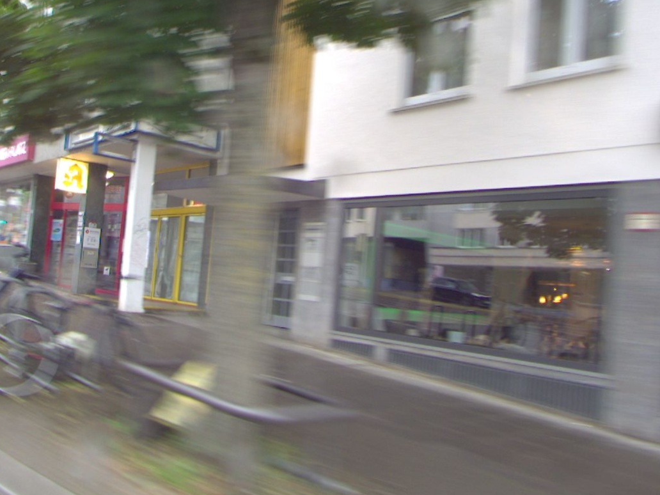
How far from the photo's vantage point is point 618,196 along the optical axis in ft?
25.8

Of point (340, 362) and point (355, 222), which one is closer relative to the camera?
point (340, 362)

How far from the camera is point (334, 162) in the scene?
11.0 metres

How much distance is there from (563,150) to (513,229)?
5.24 metres

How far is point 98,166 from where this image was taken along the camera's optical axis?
14898 millimetres

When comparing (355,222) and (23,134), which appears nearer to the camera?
(23,134)

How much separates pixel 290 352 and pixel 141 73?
638cm

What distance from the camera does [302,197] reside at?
36.6ft

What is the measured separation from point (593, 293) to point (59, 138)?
52.9 ft

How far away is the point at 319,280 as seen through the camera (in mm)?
11001

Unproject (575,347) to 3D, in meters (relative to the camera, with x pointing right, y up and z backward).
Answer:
(5.74, -2.30, -16.26)

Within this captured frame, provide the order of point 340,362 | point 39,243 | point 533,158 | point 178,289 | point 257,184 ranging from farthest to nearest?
point 39,243
point 178,289
point 340,362
point 533,158
point 257,184

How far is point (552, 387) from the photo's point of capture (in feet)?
26.8

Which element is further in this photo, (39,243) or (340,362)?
(39,243)

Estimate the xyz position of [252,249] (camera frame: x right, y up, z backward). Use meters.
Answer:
(-0.52, -0.02, -4.22)

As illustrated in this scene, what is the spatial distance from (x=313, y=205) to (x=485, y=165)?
330 cm

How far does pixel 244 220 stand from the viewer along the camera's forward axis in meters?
4.22

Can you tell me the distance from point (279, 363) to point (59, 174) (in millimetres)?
8528

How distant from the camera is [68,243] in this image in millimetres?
17702

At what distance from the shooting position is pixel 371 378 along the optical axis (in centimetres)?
878

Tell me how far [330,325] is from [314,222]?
5.78 ft

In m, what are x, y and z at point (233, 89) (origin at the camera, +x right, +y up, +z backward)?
(-0.66, 1.04, -4.29)

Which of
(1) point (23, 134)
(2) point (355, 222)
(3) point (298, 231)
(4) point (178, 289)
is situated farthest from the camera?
(4) point (178, 289)
